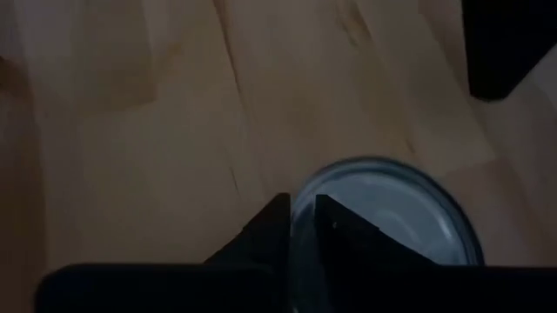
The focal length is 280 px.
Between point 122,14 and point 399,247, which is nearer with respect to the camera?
point 399,247

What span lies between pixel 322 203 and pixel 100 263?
11.5 centimetres

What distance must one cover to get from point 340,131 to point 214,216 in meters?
0.083

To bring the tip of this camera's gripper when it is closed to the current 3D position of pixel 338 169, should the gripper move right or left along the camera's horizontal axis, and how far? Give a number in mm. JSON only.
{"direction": "right", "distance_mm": 20}

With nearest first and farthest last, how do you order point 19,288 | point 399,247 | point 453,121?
point 399,247, point 19,288, point 453,121

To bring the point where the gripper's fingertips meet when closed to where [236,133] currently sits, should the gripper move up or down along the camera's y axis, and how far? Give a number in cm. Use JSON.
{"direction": "up", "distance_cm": 3.3}

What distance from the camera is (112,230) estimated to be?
0.140 meters

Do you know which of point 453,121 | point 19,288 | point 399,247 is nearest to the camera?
point 399,247

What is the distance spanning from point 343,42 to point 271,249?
6.08 inches

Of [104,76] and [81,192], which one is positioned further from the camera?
[104,76]

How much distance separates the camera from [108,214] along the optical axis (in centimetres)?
14.3

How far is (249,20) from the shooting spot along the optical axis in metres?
0.181

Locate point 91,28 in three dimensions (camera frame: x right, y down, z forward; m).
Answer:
(-0.119, -0.082, 0.175)

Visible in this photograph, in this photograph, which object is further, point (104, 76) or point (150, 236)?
point (104, 76)

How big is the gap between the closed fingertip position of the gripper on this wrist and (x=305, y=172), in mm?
44

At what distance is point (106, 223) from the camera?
0.463ft

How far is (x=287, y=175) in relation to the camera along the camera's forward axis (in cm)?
15.2

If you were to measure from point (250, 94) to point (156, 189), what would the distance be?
0.243 ft

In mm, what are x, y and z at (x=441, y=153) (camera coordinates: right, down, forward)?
(91, -3, 158)

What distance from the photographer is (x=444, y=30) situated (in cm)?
18.4

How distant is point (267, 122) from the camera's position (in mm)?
160

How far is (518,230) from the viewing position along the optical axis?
147 mm

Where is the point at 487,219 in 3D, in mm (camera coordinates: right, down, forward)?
(110, 32, 148)

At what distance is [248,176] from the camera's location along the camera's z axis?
0.151 metres

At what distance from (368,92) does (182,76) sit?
111mm

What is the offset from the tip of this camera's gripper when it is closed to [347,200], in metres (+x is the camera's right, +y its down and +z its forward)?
(0.024, 0.002, 0.035)

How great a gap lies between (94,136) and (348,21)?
0.553 feet
